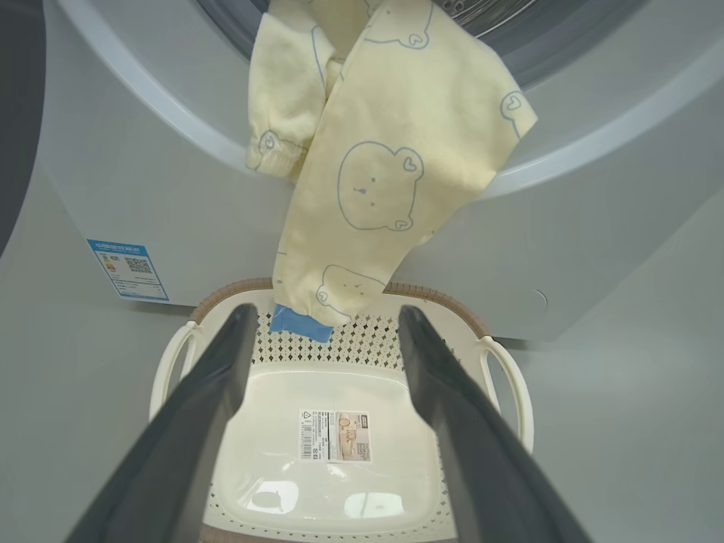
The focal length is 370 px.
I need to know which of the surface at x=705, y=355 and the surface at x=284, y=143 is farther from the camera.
surface at x=705, y=355
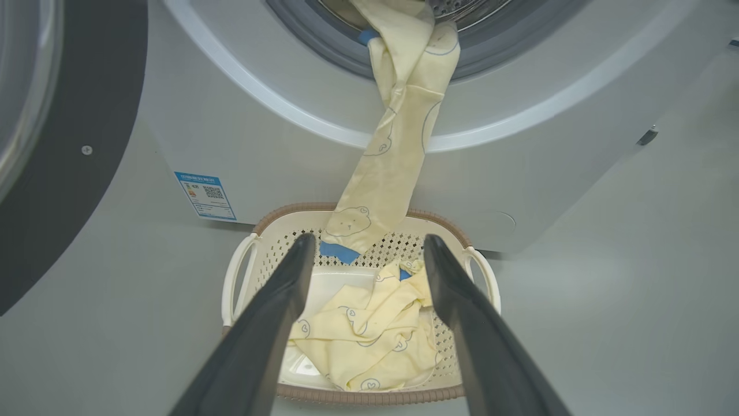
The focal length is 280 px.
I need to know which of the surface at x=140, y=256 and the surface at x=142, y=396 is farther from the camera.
surface at x=140, y=256
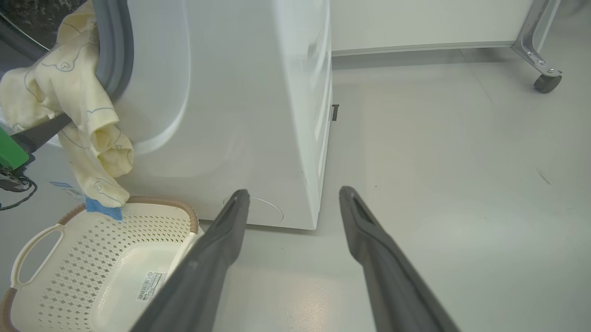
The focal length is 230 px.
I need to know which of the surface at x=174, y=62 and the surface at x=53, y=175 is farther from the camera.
surface at x=53, y=175
